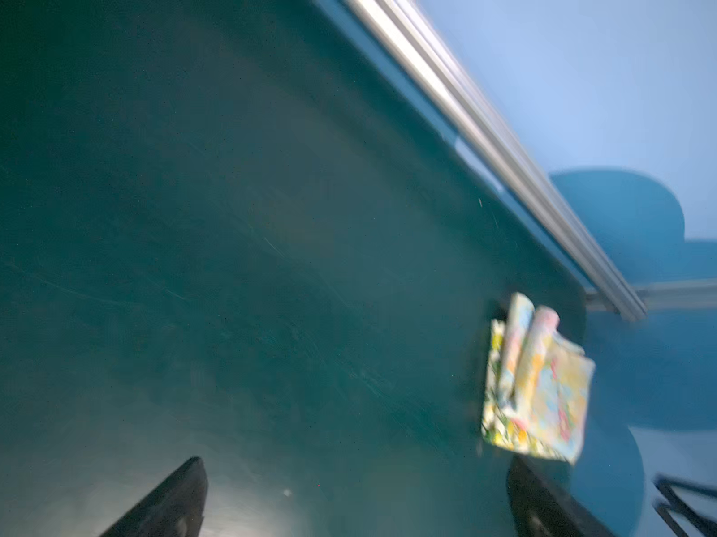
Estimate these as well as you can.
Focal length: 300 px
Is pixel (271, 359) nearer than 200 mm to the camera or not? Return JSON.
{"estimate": false}
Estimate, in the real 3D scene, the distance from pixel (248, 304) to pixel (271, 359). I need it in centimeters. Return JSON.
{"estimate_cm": 5.2}
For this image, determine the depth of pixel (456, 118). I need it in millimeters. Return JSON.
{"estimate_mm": 358}
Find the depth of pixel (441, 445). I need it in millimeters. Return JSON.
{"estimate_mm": 380}
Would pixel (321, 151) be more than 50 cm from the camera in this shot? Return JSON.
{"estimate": false}
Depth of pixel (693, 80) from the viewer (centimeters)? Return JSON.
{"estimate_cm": 31.5}
